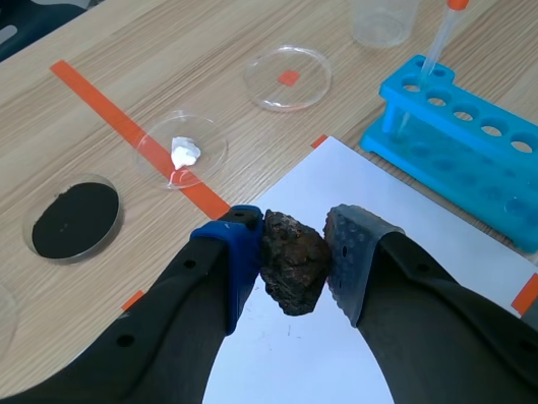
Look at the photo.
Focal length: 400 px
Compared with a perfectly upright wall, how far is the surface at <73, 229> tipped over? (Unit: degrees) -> 88 deg.
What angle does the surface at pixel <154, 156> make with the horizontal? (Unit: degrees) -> 0 deg.
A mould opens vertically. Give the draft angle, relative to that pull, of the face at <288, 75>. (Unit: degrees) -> 89 deg.
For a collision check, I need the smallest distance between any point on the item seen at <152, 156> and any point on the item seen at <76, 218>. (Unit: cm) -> 2.8 centimeters.
